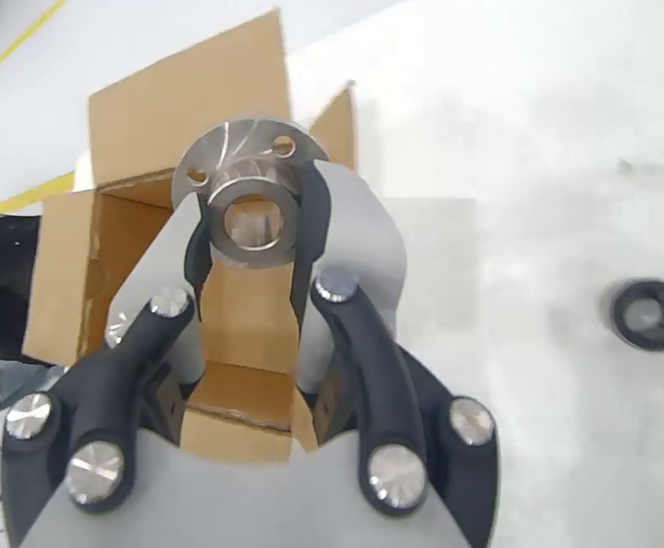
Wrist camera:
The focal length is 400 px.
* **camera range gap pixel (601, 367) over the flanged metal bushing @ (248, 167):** 10.2 inches
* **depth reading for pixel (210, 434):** 13.9 inches
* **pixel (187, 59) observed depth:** 14.2 inches
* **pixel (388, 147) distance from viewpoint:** 18.3 inches
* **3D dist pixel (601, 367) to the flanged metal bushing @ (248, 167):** 14.9 inches
